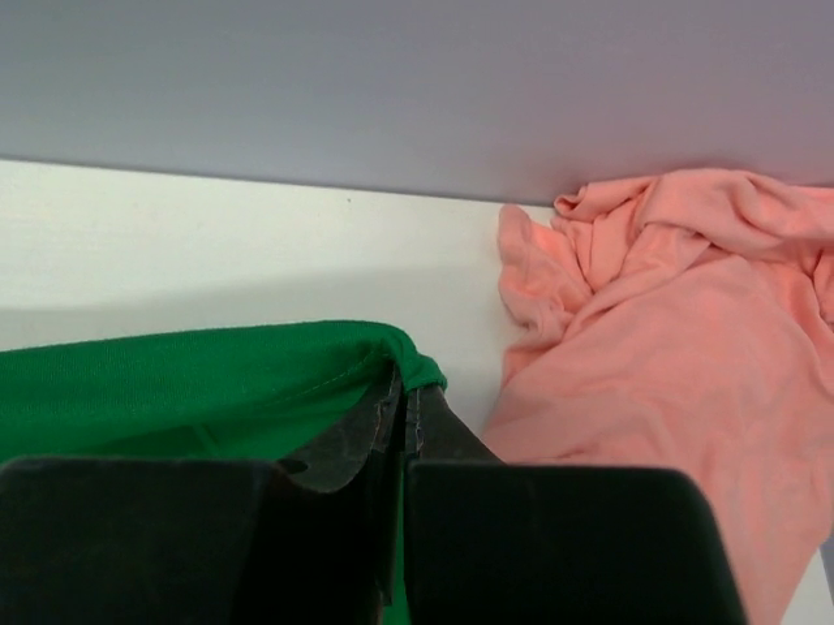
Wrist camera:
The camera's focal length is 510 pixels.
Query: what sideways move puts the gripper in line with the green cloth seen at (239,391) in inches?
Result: 2.6 to the left
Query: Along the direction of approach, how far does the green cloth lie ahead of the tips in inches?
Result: 0.8
